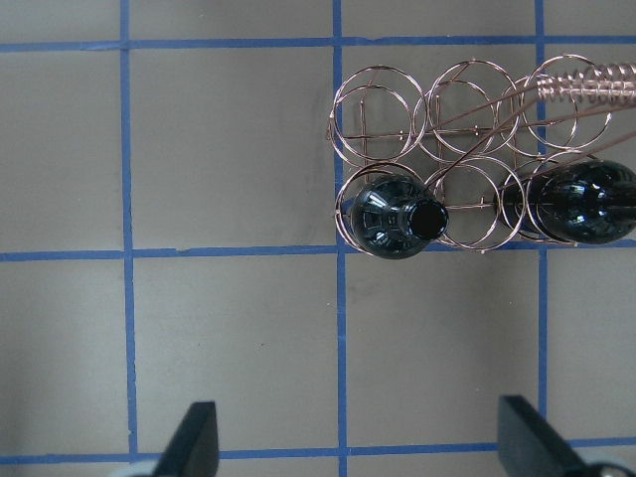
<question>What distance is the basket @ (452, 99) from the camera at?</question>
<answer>21.0 inches</answer>
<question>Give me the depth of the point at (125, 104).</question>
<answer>20.6 inches</answer>
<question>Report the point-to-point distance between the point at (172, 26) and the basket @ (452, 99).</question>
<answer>13.1 inches</answer>
